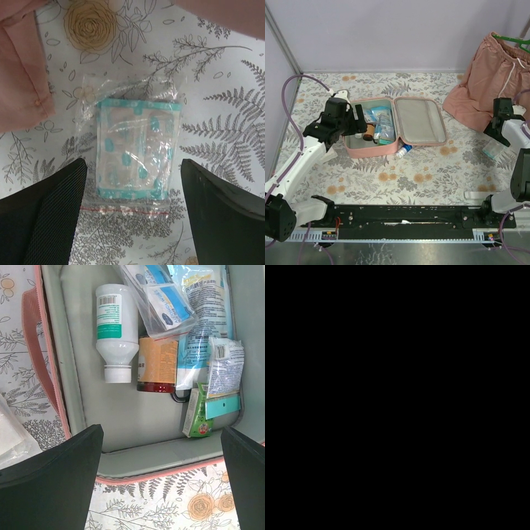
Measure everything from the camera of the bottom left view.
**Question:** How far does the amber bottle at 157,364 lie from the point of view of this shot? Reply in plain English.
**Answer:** I'd say 25.6 cm.

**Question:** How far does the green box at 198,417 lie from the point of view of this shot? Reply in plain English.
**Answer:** I'd say 27.9 cm.

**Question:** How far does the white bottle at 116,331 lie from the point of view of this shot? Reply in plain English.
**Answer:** I'd say 24.8 cm.

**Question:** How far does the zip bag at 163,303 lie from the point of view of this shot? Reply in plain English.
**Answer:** I'd say 24.3 cm.

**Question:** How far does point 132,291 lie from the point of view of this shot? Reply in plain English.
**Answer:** I'd say 24.3 cm.

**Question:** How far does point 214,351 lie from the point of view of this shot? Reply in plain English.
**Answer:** I'd say 25.7 cm.

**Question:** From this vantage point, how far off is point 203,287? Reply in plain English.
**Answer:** The depth is 26.6 cm.

